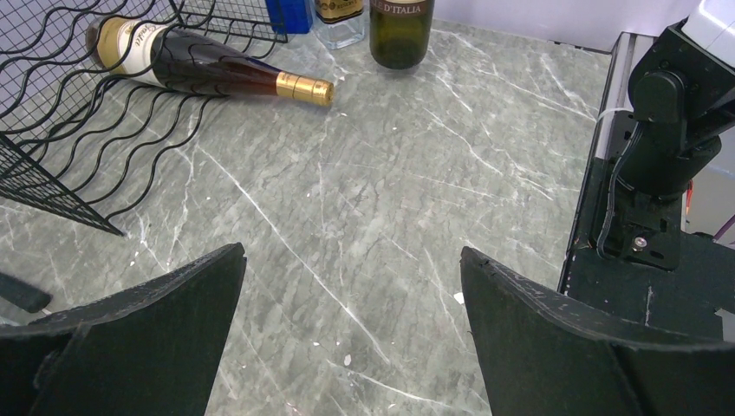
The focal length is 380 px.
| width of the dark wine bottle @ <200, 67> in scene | 2.6 inches |
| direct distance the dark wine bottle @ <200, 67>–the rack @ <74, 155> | 7.2 inches |
